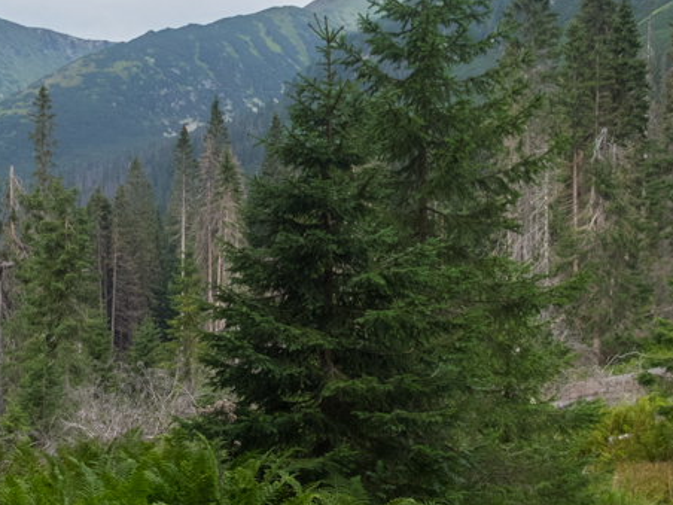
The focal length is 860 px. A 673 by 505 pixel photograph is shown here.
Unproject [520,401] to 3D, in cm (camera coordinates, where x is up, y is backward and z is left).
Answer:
(-184, -1073, -224)

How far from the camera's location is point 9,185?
34091mm

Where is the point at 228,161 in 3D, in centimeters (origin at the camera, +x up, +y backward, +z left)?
(537, -5168, 654)

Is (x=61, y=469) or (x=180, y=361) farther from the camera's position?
(x=180, y=361)

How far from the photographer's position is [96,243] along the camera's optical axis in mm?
63095

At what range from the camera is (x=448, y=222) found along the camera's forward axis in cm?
1085

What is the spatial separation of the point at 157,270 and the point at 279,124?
63158mm

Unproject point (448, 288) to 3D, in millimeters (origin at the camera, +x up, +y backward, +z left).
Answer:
(-381, -9087, -1147)

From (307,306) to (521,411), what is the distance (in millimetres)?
3487

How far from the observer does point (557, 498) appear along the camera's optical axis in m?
10.2

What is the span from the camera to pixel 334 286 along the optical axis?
864 cm

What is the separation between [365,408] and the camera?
8.54m

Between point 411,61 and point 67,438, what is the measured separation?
27.2ft

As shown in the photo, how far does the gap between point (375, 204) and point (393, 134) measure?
4.03 ft

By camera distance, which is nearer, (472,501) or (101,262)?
(472,501)

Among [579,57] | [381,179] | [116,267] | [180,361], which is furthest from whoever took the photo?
[116,267]

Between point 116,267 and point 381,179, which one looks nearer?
point 381,179

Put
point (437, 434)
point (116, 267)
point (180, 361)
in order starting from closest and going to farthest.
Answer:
point (437, 434) < point (180, 361) < point (116, 267)

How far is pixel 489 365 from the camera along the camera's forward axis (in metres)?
10.1

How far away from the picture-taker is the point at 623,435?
18.5 m

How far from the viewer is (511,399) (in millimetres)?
10691

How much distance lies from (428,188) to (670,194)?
34.3 metres

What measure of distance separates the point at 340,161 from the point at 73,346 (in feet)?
94.2
